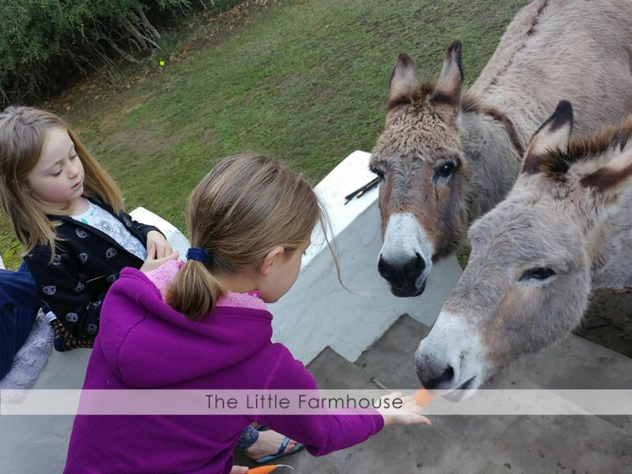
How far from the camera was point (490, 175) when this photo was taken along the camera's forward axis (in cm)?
351

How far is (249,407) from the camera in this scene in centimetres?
159

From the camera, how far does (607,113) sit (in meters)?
3.69

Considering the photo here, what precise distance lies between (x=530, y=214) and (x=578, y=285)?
0.43 metres

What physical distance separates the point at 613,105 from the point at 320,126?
3816 mm

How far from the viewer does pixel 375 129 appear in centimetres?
607

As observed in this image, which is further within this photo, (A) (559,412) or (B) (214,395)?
(A) (559,412)

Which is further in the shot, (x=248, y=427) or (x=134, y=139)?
(x=134, y=139)

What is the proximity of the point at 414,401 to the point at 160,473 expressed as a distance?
1.20 meters

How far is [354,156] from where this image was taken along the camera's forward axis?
3.93 meters

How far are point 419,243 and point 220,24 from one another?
1108cm

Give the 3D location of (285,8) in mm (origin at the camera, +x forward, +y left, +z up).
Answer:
(11297, 739, 5516)

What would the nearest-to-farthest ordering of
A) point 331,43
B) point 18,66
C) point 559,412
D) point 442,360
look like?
point 442,360
point 559,412
point 331,43
point 18,66

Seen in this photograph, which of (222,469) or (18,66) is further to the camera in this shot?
(18,66)

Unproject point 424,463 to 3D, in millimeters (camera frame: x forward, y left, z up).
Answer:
(2348, -544, -1138)

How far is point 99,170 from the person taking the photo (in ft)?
8.33

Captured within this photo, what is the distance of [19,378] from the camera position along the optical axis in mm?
2355

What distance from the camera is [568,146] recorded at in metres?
2.35

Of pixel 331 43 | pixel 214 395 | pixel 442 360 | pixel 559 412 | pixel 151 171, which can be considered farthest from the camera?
pixel 331 43

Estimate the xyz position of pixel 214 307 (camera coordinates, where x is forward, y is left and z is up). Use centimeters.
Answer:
(155, 34, -23)

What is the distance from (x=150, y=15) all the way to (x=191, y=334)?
13.6 meters

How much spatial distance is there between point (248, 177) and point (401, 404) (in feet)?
4.29

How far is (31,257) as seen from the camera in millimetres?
2117
